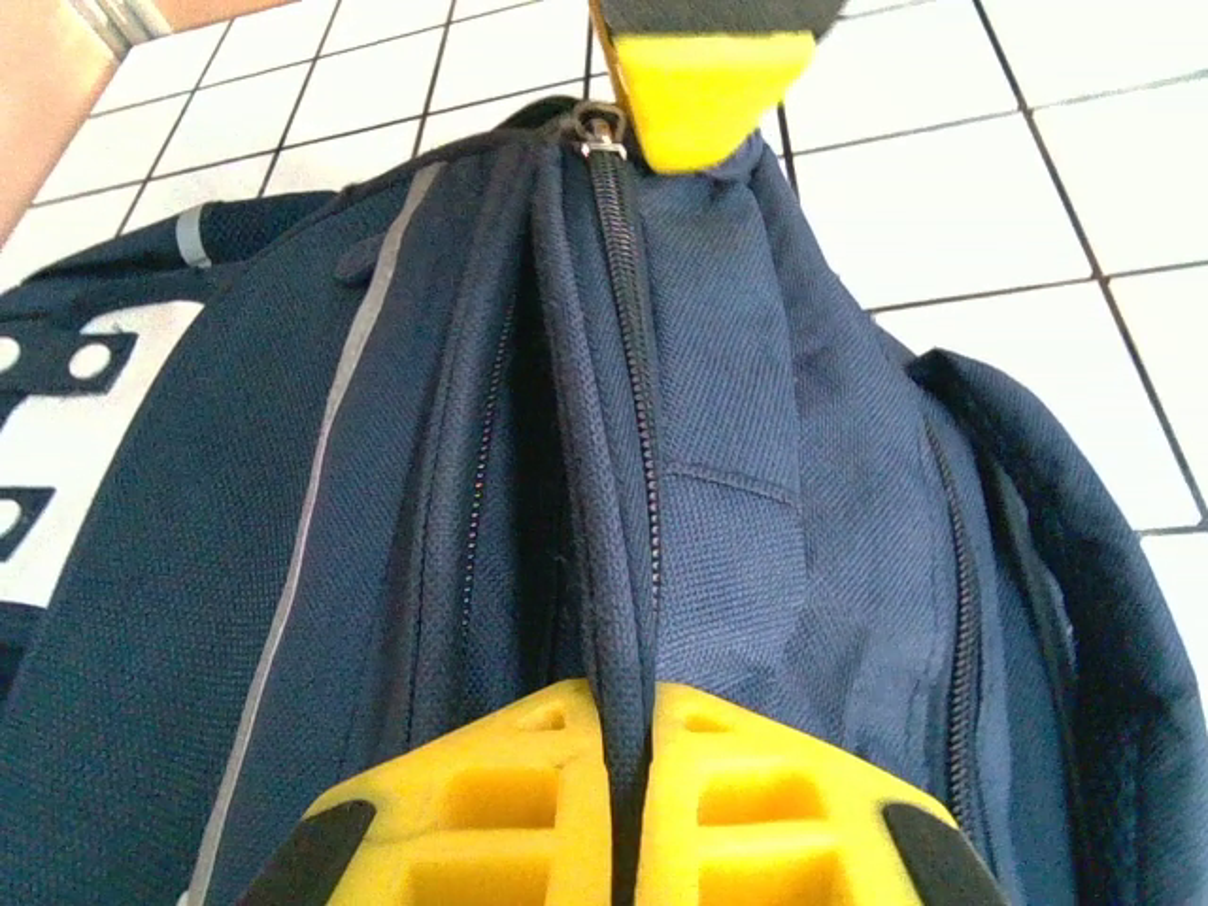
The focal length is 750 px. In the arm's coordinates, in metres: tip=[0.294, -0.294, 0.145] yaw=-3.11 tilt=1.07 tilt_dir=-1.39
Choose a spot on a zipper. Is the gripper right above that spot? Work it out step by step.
Zipper: at (967, 646)
Spot straight below the gripper: (611, 729)
Gap right in the picture ~ 0.054 m
Gap up in the picture ~ 0.022 m
Picture right, in the arm's axes = (cos(yaw), sin(yaw)) = (cos(-3.11), sin(-3.11)) = (-1.000, -0.032)
Picture up, in the arm's axes = (-sin(yaw), cos(yaw)) = (0.032, -1.000)
Move = gap right * picture right + gap up * picture up = 0.054 * (-1.000, -0.032) + 0.022 * (0.032, -1.000) = (-0.053, -0.024) m
Goal = tip + move = (0.294, -0.294) + (-0.053, -0.024) = (0.241, -0.318) m
Distance to move = sqrt((-0.053)**2 + (-0.024)**2) = 0.058 m
Lined up (within 0.02 m)? 0.058 >= 0.02, so no
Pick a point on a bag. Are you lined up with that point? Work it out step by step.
Bag: at (521, 414)
Spot straight below the gripper: (611, 729)
Gap right in the picture ~ -0.014 m
Gap up in the picture ~ 0.050 m
Picture right, in the arm's axes = (cos(yaw), sin(yaw)) = (cos(-3.11), sin(-3.11)) = (-1.000, -0.032)
Picture up, in the arm's axes = (-sin(yaw), cos(yaw)) = (0.032, -1.000)
Move = gap right * picture right + gap up * picture up = -0.014 * (-1.000, -0.032) + 0.050 * (0.032, -1.000) = (0.016, -0.050) m
Goal = tip + move = (0.294, -0.294) + (0.016, -0.050) = (0.310, -0.344) m
Distance to move = sqrt(0.016**2 + (-0.050)**2) = 0.052 m
Lined up (within 0.02 m)? 0.052 >= 0.02, so no
